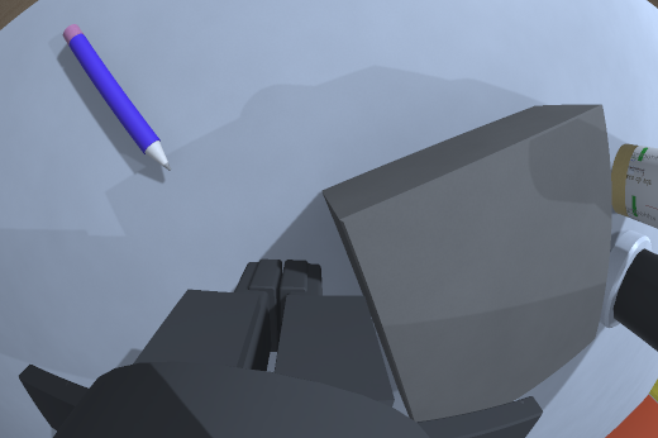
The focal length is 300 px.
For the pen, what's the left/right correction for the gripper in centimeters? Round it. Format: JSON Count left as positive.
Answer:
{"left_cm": 7}
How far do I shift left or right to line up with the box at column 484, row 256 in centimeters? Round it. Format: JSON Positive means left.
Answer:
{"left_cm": -7}
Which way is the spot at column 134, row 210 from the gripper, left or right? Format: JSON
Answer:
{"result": "left"}
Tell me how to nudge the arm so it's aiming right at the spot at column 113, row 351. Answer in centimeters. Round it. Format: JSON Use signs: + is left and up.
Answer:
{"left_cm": 11, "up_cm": -6}
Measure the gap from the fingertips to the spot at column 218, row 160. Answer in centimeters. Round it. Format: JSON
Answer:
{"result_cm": 6}
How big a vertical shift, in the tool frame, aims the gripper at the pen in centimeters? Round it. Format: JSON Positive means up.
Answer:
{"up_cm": 8}
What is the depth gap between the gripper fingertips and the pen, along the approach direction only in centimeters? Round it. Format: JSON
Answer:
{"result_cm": 1}
